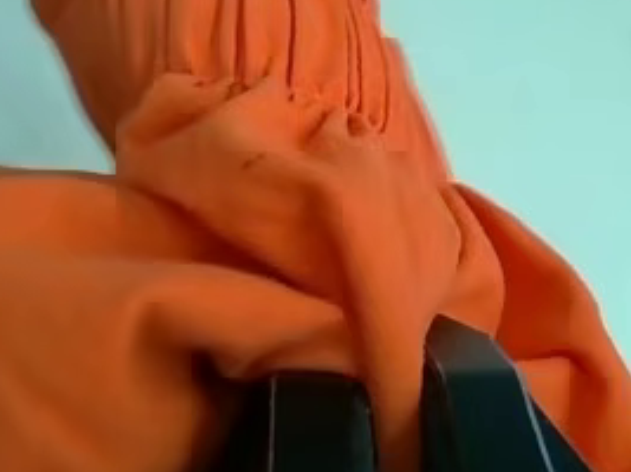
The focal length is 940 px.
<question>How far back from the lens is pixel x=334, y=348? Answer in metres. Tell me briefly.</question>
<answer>Looking through the camera, pixel x=334, y=348 is about 0.079m away.</answer>
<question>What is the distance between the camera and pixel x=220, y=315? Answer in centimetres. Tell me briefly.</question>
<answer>The z-distance from the camera to pixel x=220, y=315 is 7.6cm.</answer>
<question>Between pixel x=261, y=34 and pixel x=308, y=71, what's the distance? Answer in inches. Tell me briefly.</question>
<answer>From pixel x=261, y=34 to pixel x=308, y=71 it is 0.3in.</answer>
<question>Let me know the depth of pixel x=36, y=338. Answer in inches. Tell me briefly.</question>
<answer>The range from the camera to pixel x=36, y=338 is 2.8in.</answer>
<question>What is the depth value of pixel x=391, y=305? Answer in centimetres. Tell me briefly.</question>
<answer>From the lens, pixel x=391, y=305 is about 8.0cm away.</answer>
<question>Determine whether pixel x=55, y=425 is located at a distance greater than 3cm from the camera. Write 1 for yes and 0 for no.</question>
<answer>1</answer>
